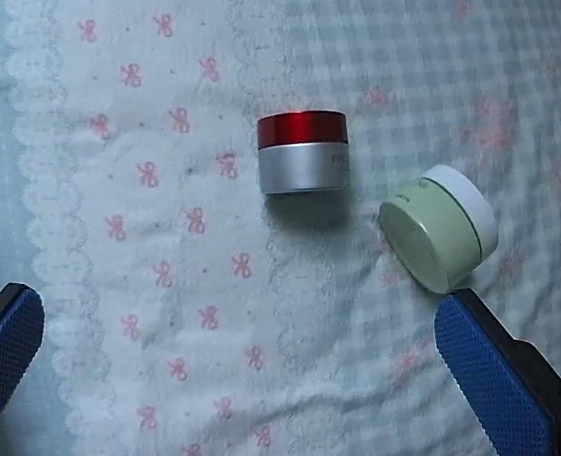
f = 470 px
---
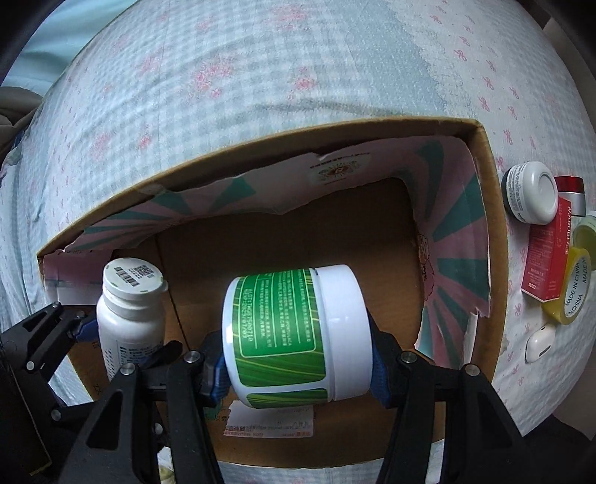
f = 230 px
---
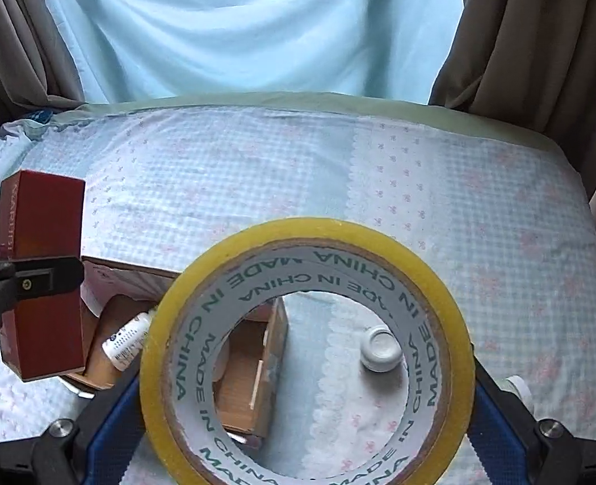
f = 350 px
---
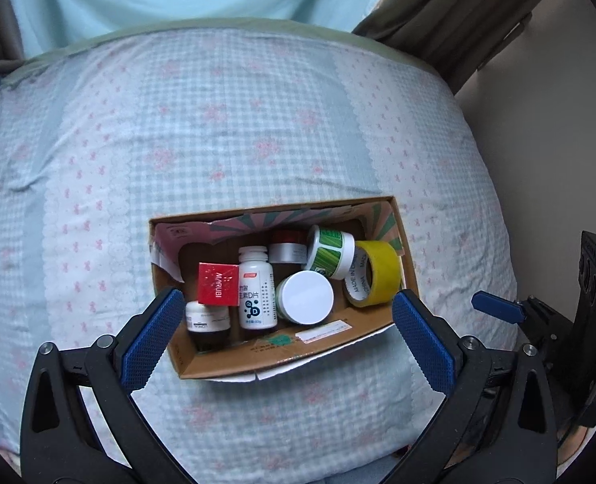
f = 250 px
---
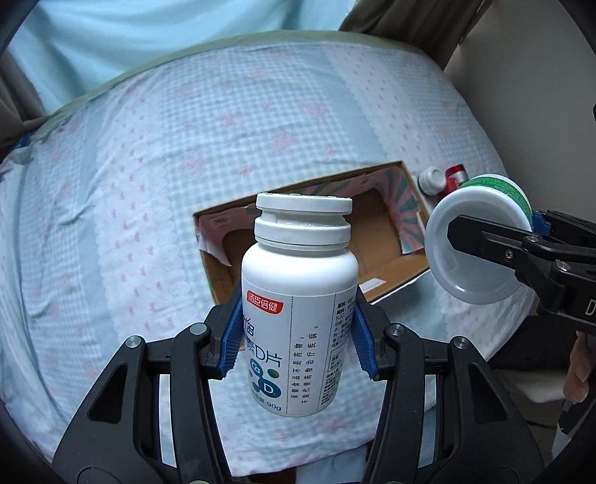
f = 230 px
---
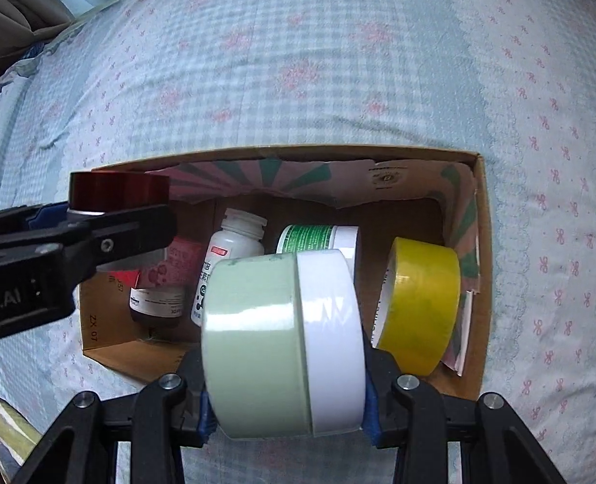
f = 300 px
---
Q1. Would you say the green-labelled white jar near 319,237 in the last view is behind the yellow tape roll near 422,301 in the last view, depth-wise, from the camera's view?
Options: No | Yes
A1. Yes

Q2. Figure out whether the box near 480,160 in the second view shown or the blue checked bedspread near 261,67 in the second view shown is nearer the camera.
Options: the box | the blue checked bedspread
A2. the box

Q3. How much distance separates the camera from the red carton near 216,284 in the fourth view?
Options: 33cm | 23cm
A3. 23cm

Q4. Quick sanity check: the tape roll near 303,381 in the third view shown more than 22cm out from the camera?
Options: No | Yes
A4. Yes

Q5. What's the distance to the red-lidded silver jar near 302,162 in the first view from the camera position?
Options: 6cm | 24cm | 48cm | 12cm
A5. 24cm

